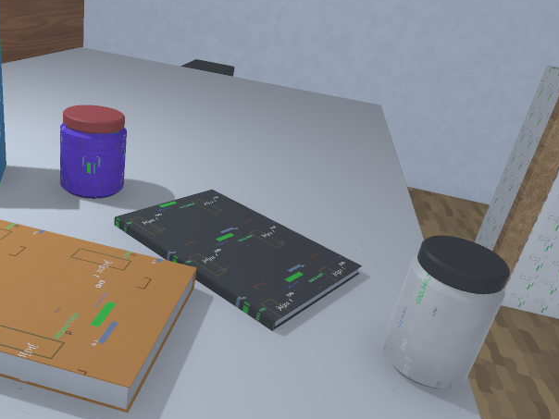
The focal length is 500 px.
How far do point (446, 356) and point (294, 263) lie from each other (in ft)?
0.615

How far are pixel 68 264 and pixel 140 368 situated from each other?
144 mm

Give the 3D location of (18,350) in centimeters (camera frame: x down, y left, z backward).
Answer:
(9.7, 17.9, -32.8)

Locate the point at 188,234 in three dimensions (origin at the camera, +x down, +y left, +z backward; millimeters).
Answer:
(28, 101, -547)

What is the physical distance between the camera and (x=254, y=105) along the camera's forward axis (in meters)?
1.205

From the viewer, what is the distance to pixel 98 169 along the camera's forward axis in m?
0.585

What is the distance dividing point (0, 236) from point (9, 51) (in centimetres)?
92.0

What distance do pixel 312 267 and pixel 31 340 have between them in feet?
0.946

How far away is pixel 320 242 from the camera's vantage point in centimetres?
61.4

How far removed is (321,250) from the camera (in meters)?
0.574

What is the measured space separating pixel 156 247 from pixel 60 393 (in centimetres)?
20.5

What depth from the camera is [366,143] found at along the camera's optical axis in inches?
42.09

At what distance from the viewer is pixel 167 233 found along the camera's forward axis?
540mm

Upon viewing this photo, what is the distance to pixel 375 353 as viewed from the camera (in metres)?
0.442

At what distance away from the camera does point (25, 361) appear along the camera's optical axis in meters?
0.326

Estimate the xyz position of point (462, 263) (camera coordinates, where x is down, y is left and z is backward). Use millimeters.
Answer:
(40, -136, -386)

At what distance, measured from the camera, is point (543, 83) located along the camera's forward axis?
1.962 metres
